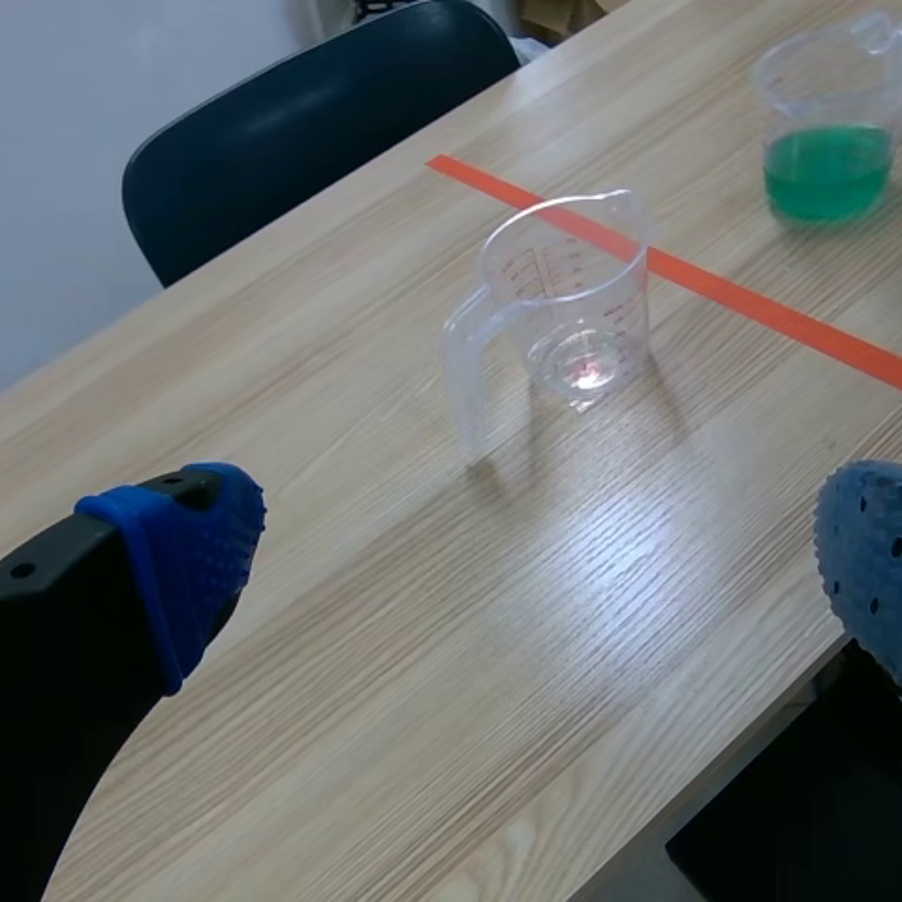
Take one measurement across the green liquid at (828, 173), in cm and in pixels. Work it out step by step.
Physical size ~ 5.9 cm
Edges: (828, 126), (828, 220)
Size in the image = 220 - 126 = 94 px
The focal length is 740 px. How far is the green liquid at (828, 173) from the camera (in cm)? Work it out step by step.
Distance from the camera = focal length * physical size / size in the image = 740 * 5.9 / 94 = 46.4 cm
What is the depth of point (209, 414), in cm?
52.3
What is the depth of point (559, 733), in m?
0.314
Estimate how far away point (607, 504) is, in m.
0.382
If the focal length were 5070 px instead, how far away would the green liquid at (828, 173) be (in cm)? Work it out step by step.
Distance from the camera = focal length * physical size / size in the image = 5070 * 5.9 / 94 = 318.2 cm
